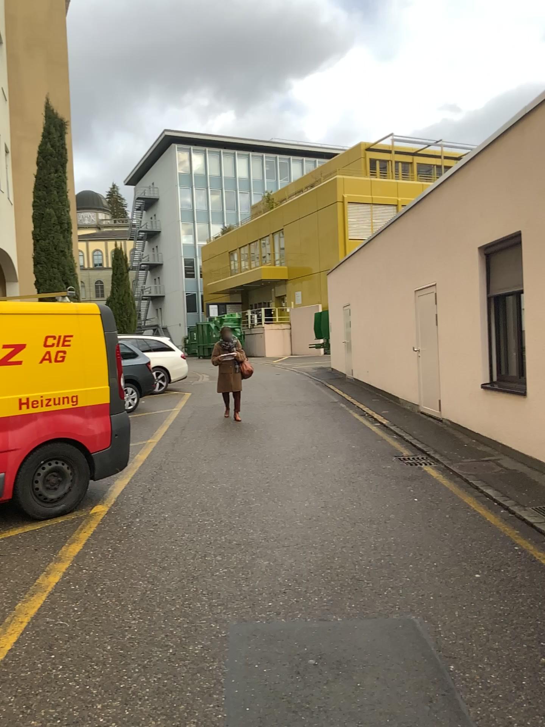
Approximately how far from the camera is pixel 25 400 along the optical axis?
500 centimetres

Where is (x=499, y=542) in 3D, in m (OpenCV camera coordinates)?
(1.62, 1.33, 4.28)

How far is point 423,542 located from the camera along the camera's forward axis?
14.3ft

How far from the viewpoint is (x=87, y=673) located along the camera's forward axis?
2814 mm

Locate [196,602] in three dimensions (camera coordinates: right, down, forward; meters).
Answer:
(-0.44, 1.43, 3.49)

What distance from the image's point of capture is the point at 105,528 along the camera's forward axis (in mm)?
4809

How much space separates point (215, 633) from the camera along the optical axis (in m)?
3.14

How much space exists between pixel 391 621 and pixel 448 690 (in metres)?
0.51

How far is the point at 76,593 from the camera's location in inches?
144

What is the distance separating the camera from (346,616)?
3330 mm

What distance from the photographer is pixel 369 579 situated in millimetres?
3783

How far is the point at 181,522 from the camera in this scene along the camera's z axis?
4832 millimetres

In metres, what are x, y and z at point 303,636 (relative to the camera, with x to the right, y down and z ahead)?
(0.16, 1.42, 3.05)

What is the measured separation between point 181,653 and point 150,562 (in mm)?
1187

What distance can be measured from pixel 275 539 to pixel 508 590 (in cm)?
163
